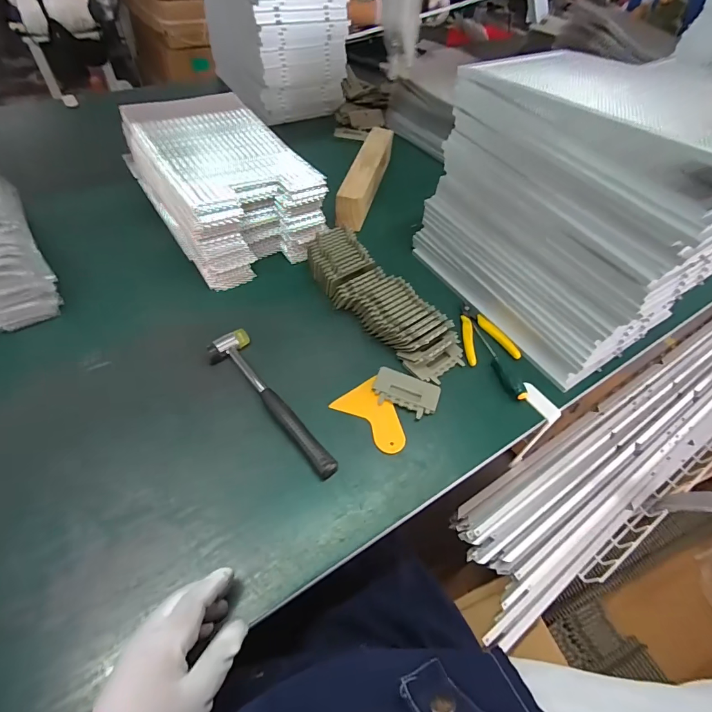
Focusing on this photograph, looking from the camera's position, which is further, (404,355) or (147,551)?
(404,355)

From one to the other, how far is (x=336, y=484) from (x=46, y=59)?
255.2cm

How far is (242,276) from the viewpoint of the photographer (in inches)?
25.01

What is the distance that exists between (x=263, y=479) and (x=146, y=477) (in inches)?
5.05

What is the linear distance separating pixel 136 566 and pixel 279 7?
0.981 m

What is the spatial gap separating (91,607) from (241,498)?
155 millimetres

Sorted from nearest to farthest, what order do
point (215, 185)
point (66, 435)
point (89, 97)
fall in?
1. point (66, 435)
2. point (215, 185)
3. point (89, 97)

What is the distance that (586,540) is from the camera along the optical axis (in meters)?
0.618

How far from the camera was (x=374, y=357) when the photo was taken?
1.910 feet

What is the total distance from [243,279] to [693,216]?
0.559 meters

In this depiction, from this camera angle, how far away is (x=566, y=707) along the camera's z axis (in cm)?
20.2

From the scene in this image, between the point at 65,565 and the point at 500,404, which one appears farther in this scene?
the point at 500,404

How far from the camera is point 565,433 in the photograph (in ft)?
2.249

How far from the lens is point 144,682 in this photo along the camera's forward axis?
0.926 ft

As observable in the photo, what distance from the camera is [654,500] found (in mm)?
669

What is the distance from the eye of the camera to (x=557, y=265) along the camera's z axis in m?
0.513

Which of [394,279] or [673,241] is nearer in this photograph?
[673,241]

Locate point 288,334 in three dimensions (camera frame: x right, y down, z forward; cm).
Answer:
(-10.0, -3.2, 59.5)

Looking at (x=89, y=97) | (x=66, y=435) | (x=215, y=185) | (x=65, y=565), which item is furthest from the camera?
(x=89, y=97)

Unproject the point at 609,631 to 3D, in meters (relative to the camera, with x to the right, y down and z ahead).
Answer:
(0.420, 0.456, 0.664)

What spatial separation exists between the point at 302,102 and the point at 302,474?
2.875 feet

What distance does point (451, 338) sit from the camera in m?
0.564

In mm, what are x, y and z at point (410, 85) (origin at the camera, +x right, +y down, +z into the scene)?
(122, -602, 889)
